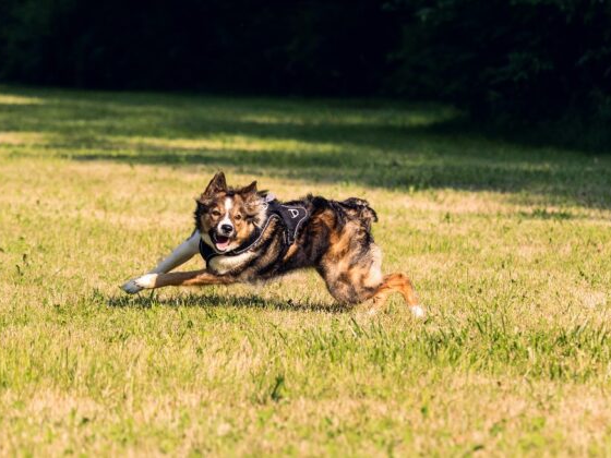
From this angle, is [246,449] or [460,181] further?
[460,181]

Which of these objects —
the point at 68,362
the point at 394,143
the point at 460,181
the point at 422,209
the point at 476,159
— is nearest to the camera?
the point at 68,362

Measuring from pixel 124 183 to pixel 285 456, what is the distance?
13.2m

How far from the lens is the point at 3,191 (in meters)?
17.0

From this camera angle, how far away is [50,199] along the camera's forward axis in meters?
16.3

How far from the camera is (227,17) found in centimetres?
6209

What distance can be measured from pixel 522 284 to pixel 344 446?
4936 mm

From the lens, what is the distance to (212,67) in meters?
63.4

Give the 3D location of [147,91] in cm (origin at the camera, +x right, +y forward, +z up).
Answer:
(-767, 6376, 671)

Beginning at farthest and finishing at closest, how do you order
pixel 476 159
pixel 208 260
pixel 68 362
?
pixel 476 159 → pixel 208 260 → pixel 68 362

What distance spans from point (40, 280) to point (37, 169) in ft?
34.4

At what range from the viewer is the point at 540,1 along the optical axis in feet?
81.9

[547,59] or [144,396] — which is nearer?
[144,396]

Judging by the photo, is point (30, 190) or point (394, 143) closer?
point (30, 190)

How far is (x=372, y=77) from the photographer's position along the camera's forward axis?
55.5 meters

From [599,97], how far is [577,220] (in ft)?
41.1

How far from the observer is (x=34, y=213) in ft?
48.4

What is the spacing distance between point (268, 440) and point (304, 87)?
174 ft

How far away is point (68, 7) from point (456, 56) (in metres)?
42.4

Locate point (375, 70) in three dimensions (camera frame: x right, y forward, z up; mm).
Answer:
(2979, 55340, 6719)

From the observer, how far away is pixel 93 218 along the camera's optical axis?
1424cm

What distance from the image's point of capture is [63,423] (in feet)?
19.3

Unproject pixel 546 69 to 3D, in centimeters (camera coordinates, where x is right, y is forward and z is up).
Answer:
(488, 2650, 325)
